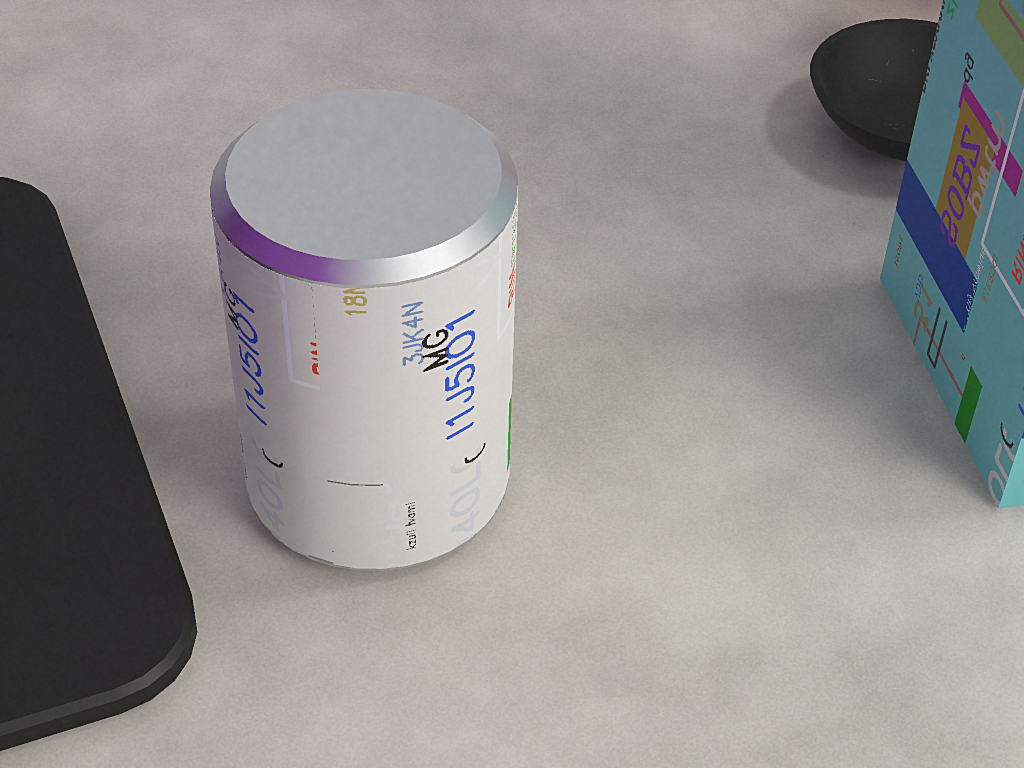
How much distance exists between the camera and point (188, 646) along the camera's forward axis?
0.45 m

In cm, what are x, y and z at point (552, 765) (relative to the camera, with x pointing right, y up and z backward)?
(1.0, -9.4, -43.1)

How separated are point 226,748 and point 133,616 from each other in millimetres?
43

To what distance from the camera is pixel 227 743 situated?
433mm

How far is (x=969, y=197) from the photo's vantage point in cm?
48.7

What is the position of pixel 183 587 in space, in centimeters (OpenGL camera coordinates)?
(-8.5, -5.3, -45.6)

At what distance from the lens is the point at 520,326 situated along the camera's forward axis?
1.781 feet

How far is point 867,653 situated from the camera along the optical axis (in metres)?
0.46

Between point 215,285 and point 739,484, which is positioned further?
point 215,285

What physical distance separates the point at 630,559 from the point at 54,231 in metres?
0.22

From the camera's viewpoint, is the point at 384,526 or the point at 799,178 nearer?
the point at 384,526

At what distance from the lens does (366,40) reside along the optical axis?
652 millimetres

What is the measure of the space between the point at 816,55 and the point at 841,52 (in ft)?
0.05

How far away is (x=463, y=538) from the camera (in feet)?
1.55

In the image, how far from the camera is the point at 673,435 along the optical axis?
51.1 cm

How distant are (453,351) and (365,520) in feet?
0.19

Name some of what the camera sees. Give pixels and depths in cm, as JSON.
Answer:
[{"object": "can", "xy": [370, 323], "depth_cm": 40.4}]

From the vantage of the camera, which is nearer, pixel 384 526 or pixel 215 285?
pixel 384 526
